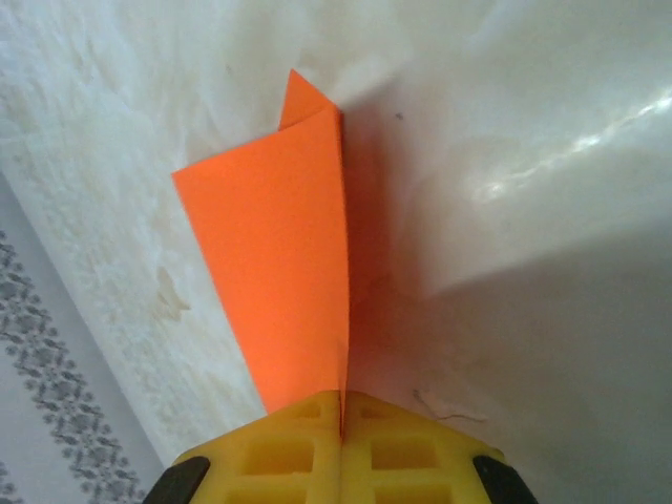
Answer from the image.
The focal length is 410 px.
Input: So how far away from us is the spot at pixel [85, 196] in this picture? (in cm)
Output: 26.1 centimetres or so.
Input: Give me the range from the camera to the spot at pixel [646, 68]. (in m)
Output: Approximately 0.042 metres.
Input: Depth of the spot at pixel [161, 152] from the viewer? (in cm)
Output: Maybe 14.3 centimetres.
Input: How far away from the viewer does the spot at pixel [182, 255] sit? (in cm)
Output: It's about 16.9 centimetres away.
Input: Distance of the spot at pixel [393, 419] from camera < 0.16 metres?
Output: Yes.
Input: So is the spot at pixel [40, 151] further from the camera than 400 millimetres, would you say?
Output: No.
